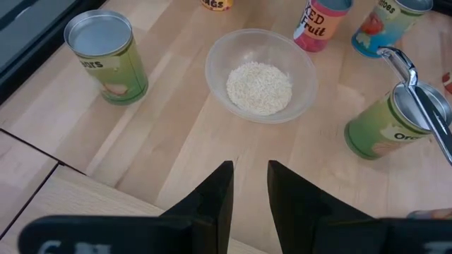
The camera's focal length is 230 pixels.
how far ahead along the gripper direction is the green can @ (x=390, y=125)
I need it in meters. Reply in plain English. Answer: Roughly 0.153 m ahead of the tips.
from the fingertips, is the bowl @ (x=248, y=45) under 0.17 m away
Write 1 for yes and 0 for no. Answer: 0
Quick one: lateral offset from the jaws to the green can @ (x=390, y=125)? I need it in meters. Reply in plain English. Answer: 0.178 m right, more or less.
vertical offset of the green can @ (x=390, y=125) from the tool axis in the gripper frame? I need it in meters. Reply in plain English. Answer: It's 0.031 m down in the gripper's frame.
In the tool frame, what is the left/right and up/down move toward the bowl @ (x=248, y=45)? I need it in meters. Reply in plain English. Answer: Move the gripper 0.021 m right and 0.057 m up.
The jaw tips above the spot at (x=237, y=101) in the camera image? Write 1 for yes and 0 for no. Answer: 0.
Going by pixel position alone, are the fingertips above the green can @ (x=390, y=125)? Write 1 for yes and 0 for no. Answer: 0.
